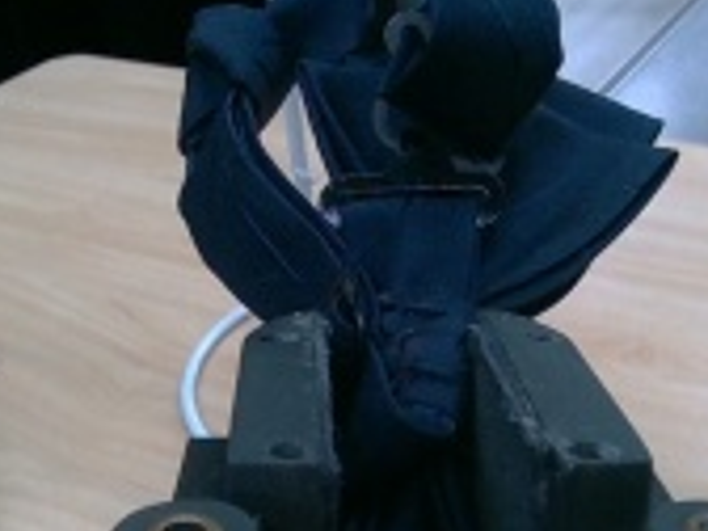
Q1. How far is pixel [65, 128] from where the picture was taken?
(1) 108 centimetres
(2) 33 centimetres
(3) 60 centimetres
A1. (3)

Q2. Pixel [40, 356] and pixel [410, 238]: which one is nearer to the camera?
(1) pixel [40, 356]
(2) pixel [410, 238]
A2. (2)

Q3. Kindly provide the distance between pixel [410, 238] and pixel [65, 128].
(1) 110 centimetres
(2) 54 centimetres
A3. (2)

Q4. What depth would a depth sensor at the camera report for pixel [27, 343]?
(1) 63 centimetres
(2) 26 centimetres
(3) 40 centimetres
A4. (3)

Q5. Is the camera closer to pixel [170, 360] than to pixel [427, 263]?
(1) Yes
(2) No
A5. (2)

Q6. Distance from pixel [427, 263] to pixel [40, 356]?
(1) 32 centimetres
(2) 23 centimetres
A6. (1)

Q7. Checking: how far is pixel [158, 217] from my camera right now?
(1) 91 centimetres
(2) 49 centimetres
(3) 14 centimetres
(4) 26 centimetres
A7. (2)

